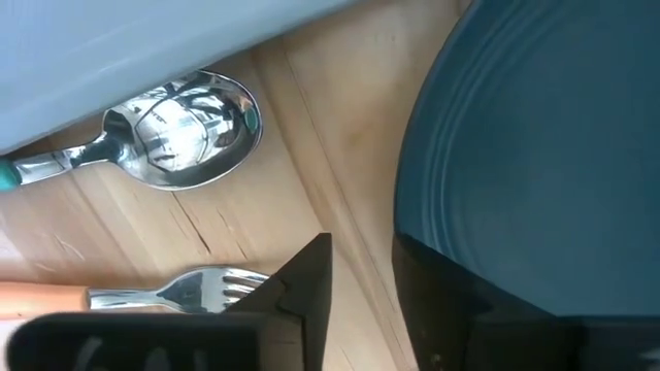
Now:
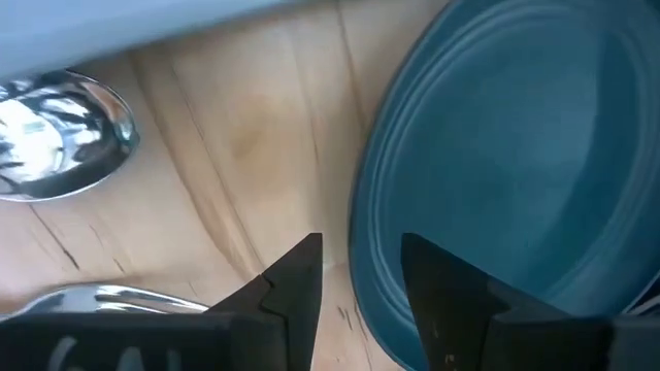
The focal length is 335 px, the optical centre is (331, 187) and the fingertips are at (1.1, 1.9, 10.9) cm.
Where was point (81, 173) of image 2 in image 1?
[217, 163]
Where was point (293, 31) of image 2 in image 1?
[404, 15]
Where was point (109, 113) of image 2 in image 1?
[240, 105]
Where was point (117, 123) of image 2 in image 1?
[245, 112]
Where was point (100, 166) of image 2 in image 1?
[232, 155]
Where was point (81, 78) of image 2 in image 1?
[216, 76]
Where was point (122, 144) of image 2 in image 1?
[250, 132]
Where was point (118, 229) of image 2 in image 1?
[242, 217]
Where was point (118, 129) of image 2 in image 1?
[246, 118]
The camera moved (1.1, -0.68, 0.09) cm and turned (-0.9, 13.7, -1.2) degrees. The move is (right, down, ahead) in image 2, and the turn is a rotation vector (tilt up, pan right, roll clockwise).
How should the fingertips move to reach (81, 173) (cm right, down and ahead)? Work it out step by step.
In image 1: (217, 163)
Lens distortion: small
Corrected for the turn = (217, 163) rotated by (0.9, -13.7, 1.2) degrees = (118, 151)
Shift in x = 118 − 81 = 37 px
Pixels from centre = 118 − 331 = -213 px
Depth = (focal length × move right − pixels from centre × move ahead) / shift = (335 × 1.1 − (-213) × 0.09) / 37 = (368.5 − (-19.17)) / 37 = 387.67 / 37 = 10.5 cm
Right of the camera = (x − centre x) × depth / focal length = (81 − 331) × 10.5 / 335 = -7.8 cm
Down from the camera = (y − centre y) × depth / focal length = (173 − 187) × 10.5 / 335 = -0.4 cm
From the fingertips = (right, down, depth) − fingertips = (-7.8, -0.4, 10.5) − (1.1, 1.9, 10.9) = (-8.9, -2.3, -0.4) cm
Between the fingers? no
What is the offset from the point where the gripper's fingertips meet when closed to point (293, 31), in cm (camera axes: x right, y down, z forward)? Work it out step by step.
In image 1: (404, 15)
Lens distortion: small
Corrected for the turn = (404, 15) rotated by (0.9, -13.7, 1.2) degrees = (327, 13)
Shift in x = 327 − 293 = 34 px
Pixels from centre = 327 − 331 = -4 px
Depth = (focal length × move right − pixels from centre × move ahead) / shift = (335 × 1.1 − (-4) × 0.09) / 34 = (368.5 − (-0.36)) / 34 = 368.86 / 34 = 10.8 cm
Right of the camera = (x − centre x) × depth / focal length = (293 − 331) × 10.8 / 335 = -1.2 cm
Down from the camera = (y − centre y) × depth / focal length = (31 − 187) × 10.8 / 335 = -5.0 cm
From the fingertips = (right, down, depth) − fingertips = (-1.2, -5.0, 10.8) − (1.1, 1.9, 10.9) = (-2.3, -6.9, -0.1) cm
Between the fingers? no
